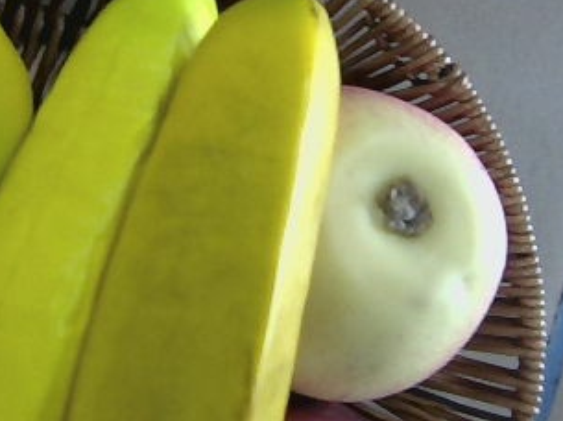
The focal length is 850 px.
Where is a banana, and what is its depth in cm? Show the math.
Location: (179, 392)
Edge pixels: (114, 252), (306, 287)
Span in pixels = sqrt((306 - 114)^2 + (287 - 252)^2) = 195 px
True span: about 3.3 cm
Depth = focal length * true span / span in pixels = 850 * 3.3 / 195 = 14.4 cm
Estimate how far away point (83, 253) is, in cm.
15.1
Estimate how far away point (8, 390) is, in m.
0.149
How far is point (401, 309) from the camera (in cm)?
19.6
